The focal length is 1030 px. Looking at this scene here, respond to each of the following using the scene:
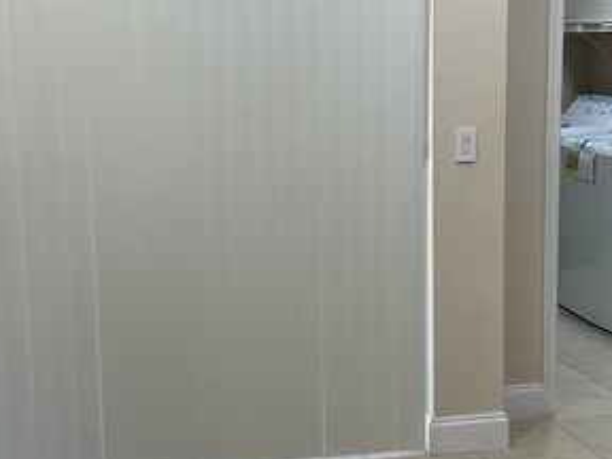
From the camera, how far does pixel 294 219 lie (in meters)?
3.56

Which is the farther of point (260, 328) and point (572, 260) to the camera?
point (572, 260)

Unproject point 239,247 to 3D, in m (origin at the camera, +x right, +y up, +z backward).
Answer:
(-0.23, -0.06, -3.53)

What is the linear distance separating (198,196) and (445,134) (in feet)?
2.91

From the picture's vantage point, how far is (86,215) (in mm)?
3357

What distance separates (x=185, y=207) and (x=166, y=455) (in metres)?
0.88

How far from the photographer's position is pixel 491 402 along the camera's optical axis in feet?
12.6

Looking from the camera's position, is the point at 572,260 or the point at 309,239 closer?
the point at 309,239

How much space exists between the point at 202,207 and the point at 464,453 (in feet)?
4.38

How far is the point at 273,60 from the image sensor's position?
345 centimetres

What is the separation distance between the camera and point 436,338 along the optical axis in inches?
148

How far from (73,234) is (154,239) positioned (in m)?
0.27

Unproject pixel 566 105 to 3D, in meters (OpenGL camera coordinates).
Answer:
(1.61, 0.78, -6.50)

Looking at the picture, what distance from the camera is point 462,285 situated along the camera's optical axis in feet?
12.2

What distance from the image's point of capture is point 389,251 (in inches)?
144

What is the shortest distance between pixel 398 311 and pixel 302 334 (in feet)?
1.18

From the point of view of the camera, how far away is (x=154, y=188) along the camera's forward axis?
341 cm

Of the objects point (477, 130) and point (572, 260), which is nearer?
point (477, 130)

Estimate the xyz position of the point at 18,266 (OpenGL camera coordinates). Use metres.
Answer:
(-0.95, -0.12, -3.34)

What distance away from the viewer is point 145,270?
3453mm

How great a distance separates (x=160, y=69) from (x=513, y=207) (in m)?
1.51
